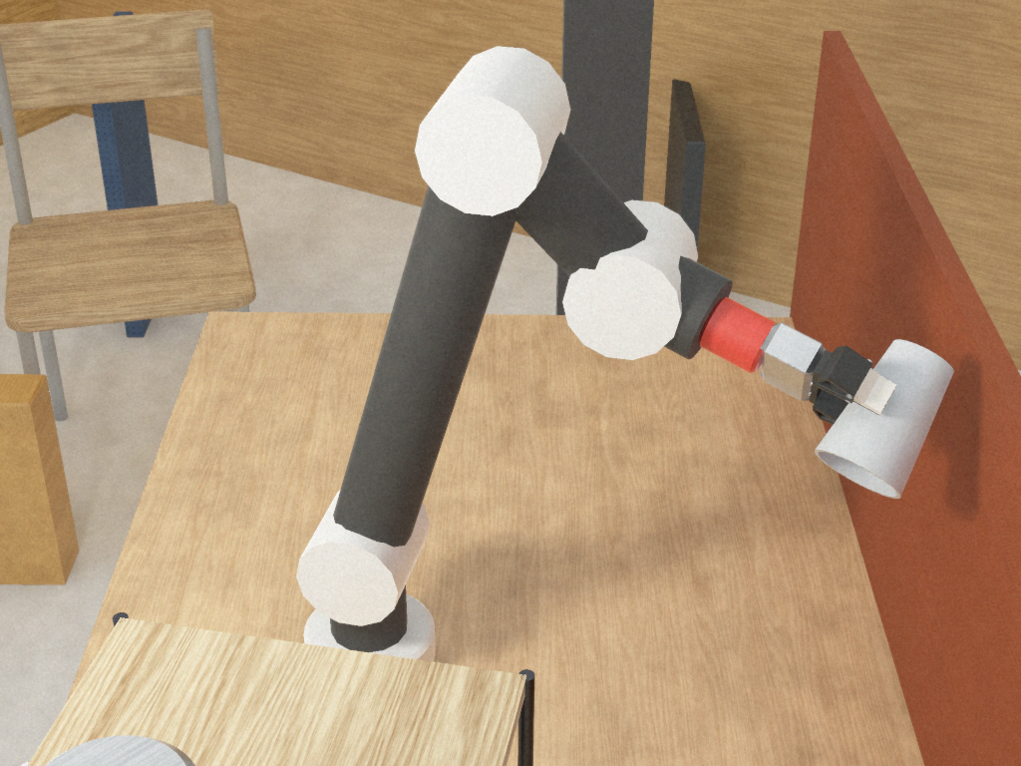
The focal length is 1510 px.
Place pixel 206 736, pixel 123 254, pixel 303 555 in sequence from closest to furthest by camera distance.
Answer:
pixel 206 736, pixel 303 555, pixel 123 254

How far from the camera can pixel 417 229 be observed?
1130 millimetres

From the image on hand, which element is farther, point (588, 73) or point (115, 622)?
point (588, 73)

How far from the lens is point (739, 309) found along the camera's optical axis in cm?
114.9

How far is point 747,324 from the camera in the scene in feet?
3.743

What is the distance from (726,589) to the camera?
1.472m

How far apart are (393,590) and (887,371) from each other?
1.476 feet

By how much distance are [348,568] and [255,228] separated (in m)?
2.798

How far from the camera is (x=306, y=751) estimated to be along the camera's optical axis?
72.3cm

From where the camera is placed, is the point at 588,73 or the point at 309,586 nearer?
the point at 309,586

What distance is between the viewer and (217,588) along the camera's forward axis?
1469mm

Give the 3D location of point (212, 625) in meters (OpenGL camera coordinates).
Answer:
(-0.281, -0.229, -1.424)

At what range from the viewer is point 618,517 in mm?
1570

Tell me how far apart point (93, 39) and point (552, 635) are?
6.010 feet

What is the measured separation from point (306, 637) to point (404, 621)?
0.296 ft

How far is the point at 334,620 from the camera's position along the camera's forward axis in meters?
1.342

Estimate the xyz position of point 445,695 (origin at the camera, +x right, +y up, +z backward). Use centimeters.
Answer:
(-3.3, -15.7, -75.6)

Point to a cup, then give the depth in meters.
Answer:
(891, 429), 1.096 meters
